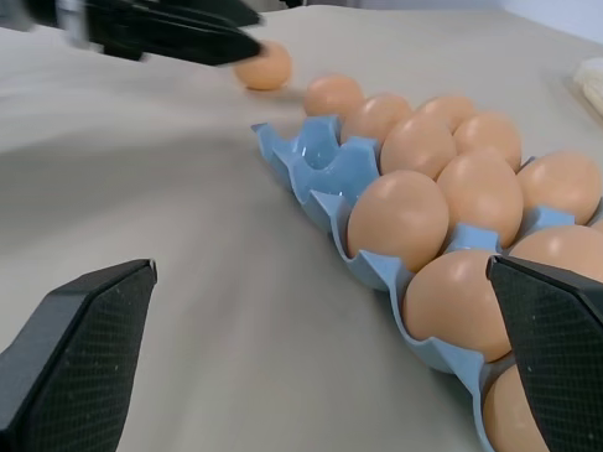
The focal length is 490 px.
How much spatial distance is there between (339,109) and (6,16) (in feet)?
0.682

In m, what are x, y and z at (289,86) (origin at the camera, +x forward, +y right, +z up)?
(0.440, -0.011, 0.126)

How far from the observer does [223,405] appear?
0.166 metres

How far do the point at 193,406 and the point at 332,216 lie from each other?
9.3cm

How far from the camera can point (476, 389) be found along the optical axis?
14.4 cm

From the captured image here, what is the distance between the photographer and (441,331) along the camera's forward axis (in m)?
0.160

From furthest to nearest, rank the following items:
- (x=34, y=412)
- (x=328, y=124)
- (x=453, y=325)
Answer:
(x=328, y=124)
(x=453, y=325)
(x=34, y=412)

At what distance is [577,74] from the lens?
1.703 feet

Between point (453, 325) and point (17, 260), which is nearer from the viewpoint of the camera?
point (453, 325)

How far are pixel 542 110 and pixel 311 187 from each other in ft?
1.004

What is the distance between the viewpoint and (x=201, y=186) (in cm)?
28.6

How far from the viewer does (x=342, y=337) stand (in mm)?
198

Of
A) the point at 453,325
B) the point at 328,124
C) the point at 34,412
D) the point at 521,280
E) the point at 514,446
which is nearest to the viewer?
the point at 34,412

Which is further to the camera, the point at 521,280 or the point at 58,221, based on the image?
the point at 58,221

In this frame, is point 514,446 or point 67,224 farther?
point 67,224

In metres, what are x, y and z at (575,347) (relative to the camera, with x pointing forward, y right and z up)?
(0.073, 0.041, -0.018)

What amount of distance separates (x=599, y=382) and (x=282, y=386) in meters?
0.123

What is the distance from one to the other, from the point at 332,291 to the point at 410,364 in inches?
1.93

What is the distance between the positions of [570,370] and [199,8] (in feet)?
0.999

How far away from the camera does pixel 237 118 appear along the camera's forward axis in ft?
1.218

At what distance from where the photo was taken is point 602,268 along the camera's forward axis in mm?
175

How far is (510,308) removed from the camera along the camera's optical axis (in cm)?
9.5

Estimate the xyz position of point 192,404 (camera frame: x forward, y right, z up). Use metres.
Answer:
(0.166, -0.037, -0.061)
